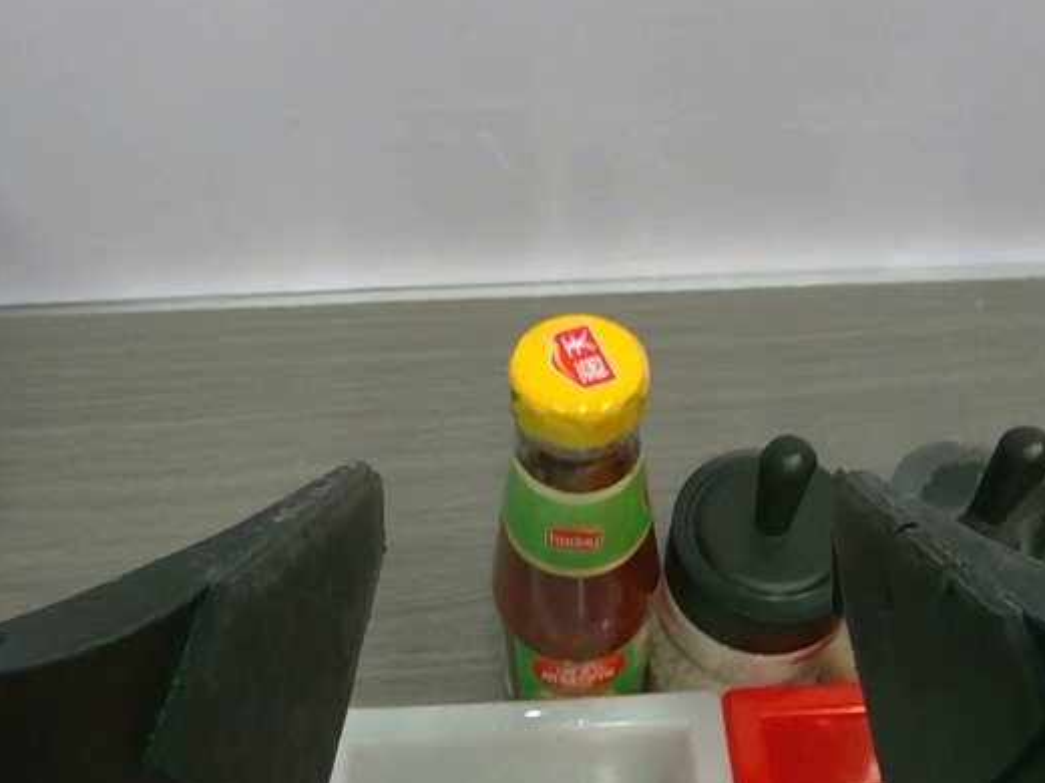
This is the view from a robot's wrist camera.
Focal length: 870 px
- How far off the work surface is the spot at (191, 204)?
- approximately 4.9 cm
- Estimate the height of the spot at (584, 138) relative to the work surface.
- approximately 8.1 cm
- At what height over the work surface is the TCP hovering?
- approximately 21.1 cm
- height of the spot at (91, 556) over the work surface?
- approximately 0.0 cm
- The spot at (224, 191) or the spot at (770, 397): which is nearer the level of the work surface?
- the spot at (770, 397)
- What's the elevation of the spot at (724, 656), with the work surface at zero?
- approximately 8.0 cm
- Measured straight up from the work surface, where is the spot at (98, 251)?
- approximately 2.2 cm
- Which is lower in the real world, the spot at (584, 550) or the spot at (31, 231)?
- the spot at (31, 231)
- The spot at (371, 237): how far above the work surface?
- approximately 2.3 cm
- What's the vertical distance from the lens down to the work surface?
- approximately 33.5 cm
